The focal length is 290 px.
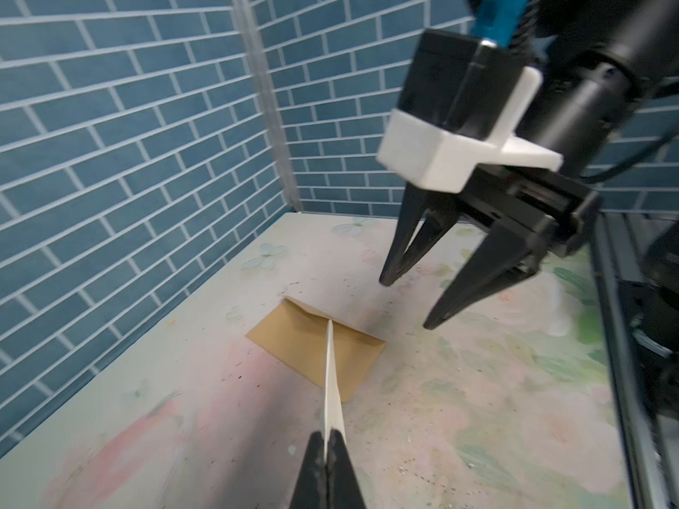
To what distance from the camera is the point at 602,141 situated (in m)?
0.174

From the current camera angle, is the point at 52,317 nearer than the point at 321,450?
No

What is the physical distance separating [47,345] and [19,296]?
0.086 m

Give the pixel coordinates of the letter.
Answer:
(330, 379)

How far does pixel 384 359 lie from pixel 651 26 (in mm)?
360

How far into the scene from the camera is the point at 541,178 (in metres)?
0.164

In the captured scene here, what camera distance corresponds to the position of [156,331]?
0.542 m

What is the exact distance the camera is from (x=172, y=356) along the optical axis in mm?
478

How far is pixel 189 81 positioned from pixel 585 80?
2.207ft

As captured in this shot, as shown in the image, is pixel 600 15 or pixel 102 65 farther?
pixel 102 65

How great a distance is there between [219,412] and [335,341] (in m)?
0.192

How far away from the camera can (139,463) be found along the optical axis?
33.7 cm

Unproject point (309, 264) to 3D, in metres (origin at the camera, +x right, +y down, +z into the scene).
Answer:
(-0.070, 0.025, 0.631)

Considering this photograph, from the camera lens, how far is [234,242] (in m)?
0.752

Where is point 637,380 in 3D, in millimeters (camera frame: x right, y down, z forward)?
(336, 133, 332)

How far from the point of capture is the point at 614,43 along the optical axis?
0.533 feet

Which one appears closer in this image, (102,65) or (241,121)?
(102,65)

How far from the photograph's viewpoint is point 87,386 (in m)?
0.456
